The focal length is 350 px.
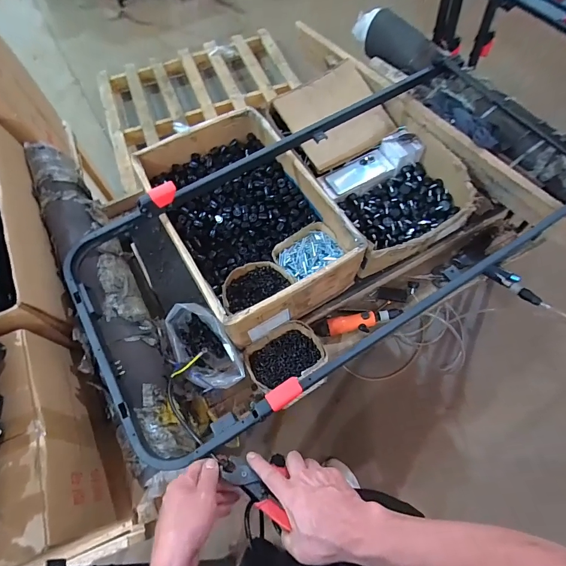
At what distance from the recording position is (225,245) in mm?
895

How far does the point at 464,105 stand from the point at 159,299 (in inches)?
37.92

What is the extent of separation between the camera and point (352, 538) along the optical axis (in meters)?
0.416

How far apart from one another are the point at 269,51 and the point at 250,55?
0.510ft

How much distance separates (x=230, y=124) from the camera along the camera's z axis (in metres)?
0.948

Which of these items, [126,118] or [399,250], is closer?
[399,250]

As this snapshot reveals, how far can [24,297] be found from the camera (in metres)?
0.627

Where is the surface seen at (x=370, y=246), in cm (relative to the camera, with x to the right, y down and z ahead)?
(19.4, -8.1, 78.2)

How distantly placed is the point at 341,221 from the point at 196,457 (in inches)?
21.12

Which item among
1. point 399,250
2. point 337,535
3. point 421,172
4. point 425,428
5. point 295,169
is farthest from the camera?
point 425,428

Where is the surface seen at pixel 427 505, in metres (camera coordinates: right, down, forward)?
(0.500, 0.766, 1.217)

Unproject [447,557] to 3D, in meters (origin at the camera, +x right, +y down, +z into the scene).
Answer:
(0.174, 0.291, 0.374)

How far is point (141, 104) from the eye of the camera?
2.134 metres

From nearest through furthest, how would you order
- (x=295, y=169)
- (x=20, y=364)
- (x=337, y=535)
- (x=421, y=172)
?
1. (x=337, y=535)
2. (x=20, y=364)
3. (x=295, y=169)
4. (x=421, y=172)

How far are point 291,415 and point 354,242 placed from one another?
85.6cm

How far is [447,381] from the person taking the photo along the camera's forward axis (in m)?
1.396

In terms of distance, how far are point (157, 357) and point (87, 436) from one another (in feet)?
0.592

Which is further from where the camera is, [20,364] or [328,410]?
[328,410]

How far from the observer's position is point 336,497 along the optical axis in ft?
1.478

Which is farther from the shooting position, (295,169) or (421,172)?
(421,172)

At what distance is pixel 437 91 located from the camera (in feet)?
3.227

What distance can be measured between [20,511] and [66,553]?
0.258 meters

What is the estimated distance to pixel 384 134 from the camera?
37.94 inches
